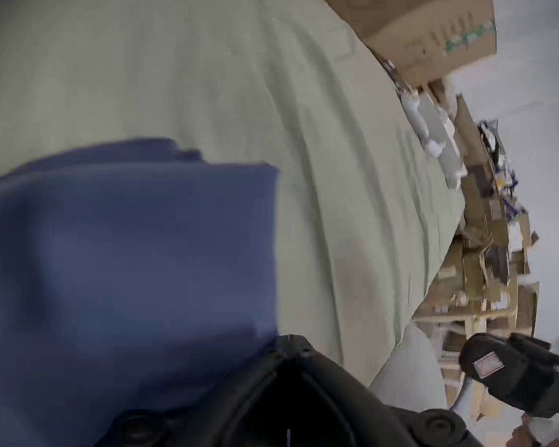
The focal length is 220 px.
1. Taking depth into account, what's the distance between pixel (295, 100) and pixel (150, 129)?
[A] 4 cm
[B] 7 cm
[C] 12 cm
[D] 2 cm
C
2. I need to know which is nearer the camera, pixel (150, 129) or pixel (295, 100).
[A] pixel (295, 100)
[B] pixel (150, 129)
B
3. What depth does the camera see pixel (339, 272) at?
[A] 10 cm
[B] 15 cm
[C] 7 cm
B
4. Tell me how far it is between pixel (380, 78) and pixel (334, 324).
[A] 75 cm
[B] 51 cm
B
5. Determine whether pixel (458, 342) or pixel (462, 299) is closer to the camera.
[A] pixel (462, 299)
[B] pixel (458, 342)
A
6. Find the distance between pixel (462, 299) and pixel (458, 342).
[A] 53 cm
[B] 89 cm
B
